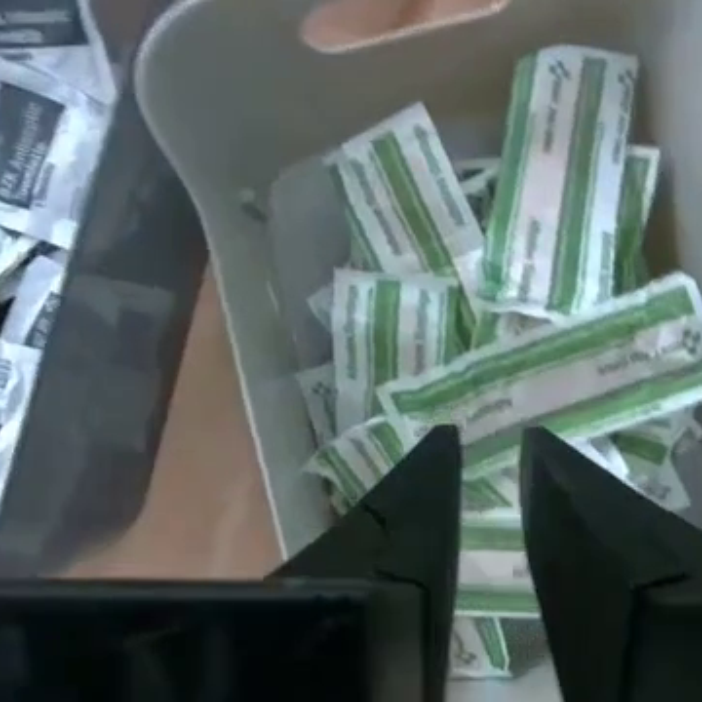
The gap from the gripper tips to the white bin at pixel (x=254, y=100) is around 0.131 m.
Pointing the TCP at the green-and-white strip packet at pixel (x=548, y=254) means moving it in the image up.
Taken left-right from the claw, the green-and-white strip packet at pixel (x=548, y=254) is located 0.019 m to the right.
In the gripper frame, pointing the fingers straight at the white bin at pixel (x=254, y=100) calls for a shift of 0.063 m to the left and 0.063 m up.
